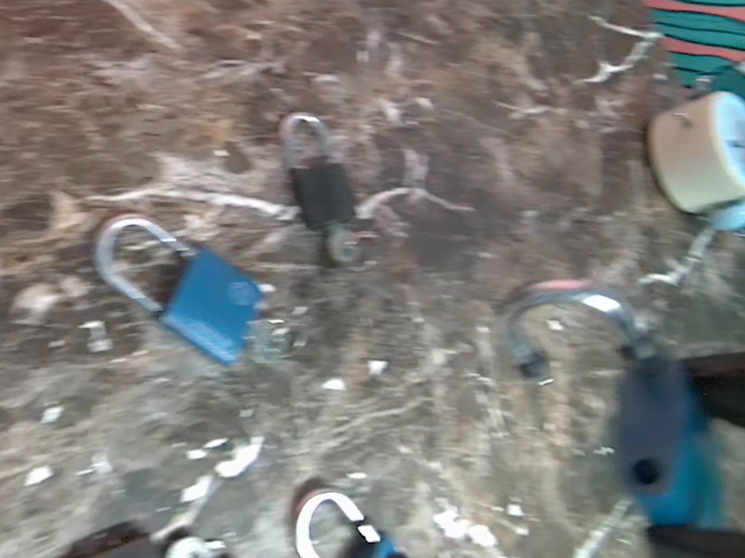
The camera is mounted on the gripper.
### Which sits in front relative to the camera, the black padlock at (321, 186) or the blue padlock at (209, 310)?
The blue padlock

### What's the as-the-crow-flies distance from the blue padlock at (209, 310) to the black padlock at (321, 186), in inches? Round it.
4in

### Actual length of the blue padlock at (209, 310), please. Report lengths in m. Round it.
0.07m

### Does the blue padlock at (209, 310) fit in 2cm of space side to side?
No

